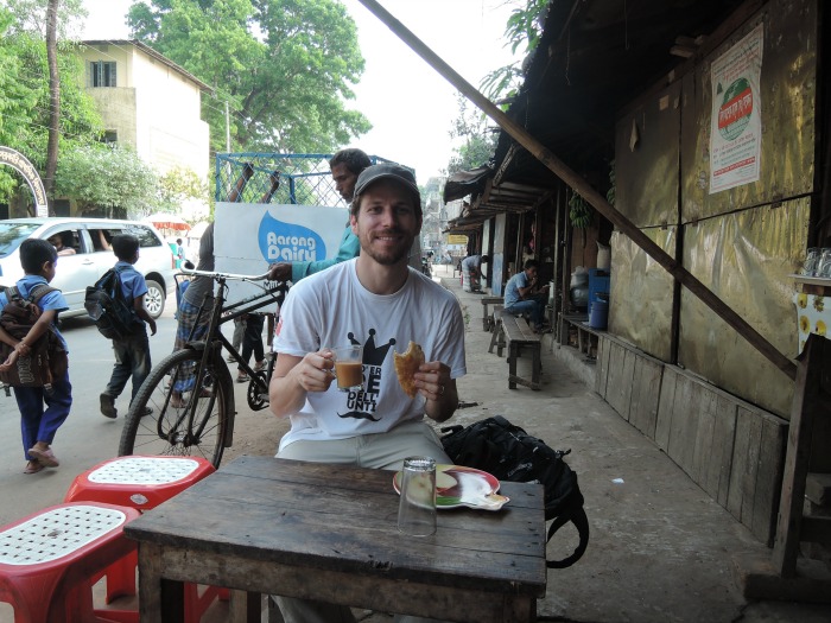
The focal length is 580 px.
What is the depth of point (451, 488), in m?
1.771
